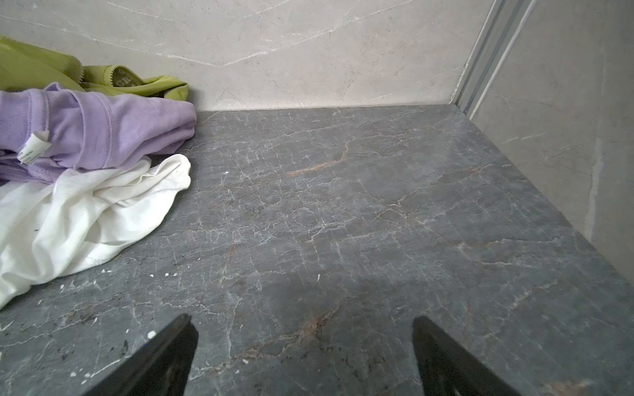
Q1. whats closer to the camera pixel x=555, y=43 or pixel x=398, y=297
Reply in plain English.
A1. Pixel x=398, y=297.

Q2. whats closer to the camera pixel x=444, y=216 or pixel x=374, y=98
Reply in plain English.
A2. Pixel x=444, y=216.

Q3. whats closer to the camera pixel x=146, y=16 or pixel x=419, y=235
Reply in plain English.
A3. Pixel x=419, y=235.

Q4. How far is pixel x=444, y=216 from pixel x=398, y=297 (centimetres)? No need to be exact. Reply in plain English.
A4. About 11 cm apart.

Q5. Say how far pixel x=157, y=43 is from pixel x=419, y=235. [centimetres] No need to be exact. Reply in plain English.
A5. roughly 47 cm

Q6. Pixel x=157, y=43 is less than 70 cm from camera, true?
A6. Yep

